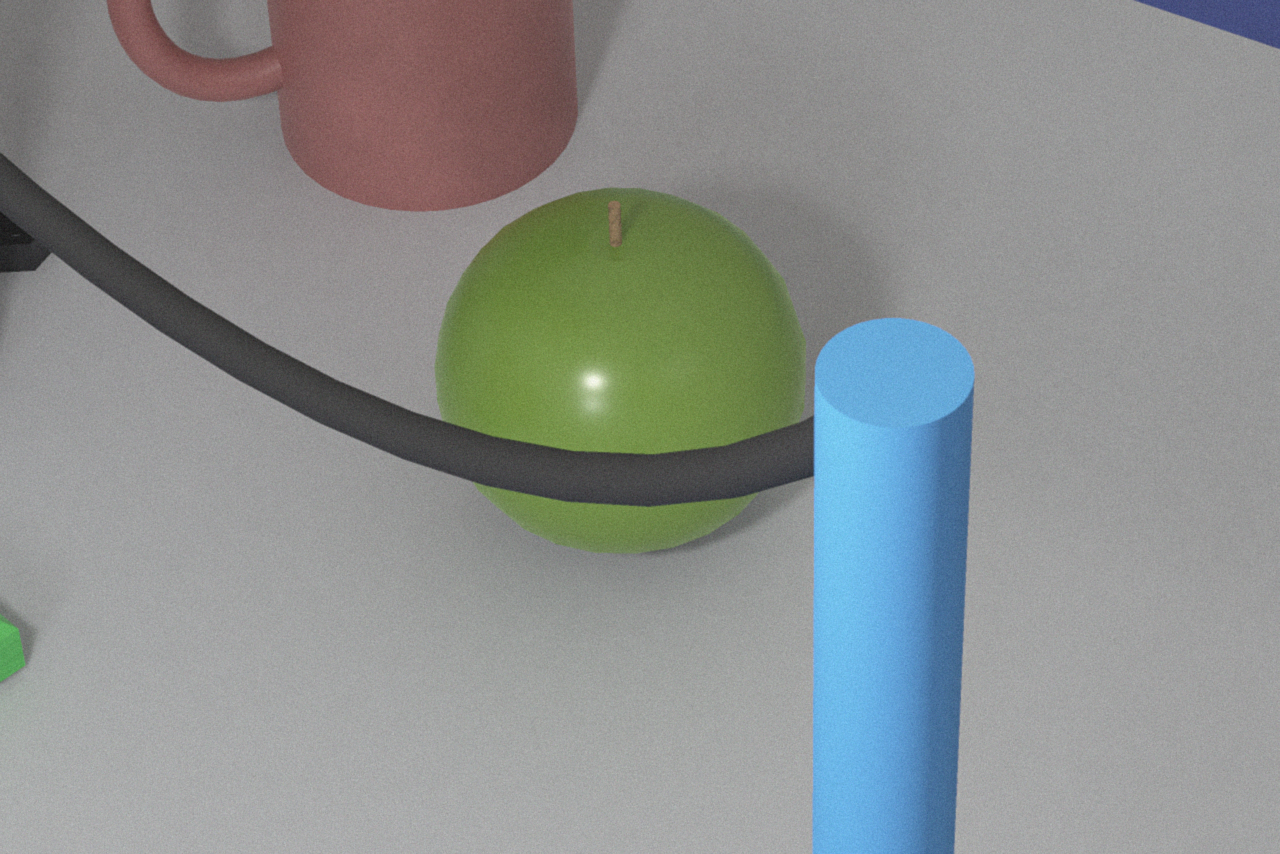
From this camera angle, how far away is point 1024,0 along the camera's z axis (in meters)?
0.997

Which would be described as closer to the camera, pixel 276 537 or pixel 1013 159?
pixel 276 537

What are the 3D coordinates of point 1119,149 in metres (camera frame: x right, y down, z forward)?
(0.112, -0.065, 0.957)

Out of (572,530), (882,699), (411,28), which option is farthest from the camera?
(411,28)

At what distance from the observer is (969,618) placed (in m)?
0.852

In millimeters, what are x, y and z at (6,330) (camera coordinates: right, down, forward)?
(-142, -22, 922)

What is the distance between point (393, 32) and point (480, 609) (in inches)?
5.44

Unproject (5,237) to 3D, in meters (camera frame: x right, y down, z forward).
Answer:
(-0.144, -0.043, 0.932)

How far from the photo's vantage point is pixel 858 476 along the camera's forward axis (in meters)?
0.449

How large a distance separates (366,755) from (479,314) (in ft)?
0.302

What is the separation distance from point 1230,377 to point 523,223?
16.6cm

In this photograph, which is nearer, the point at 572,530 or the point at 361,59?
the point at 572,530

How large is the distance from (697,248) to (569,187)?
124 millimetres

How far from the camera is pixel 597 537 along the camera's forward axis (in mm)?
839

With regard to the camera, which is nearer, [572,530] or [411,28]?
[572,530]

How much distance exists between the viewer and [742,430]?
2.721 feet

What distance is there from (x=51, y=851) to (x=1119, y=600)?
8.85 inches

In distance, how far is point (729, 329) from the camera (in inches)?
32.52

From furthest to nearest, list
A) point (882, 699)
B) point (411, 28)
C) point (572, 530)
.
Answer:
point (411, 28), point (572, 530), point (882, 699)

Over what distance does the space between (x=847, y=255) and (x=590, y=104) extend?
8.1cm

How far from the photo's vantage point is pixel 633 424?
2.688 ft

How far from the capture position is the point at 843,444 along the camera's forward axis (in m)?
0.447

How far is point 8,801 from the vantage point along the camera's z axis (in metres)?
0.823
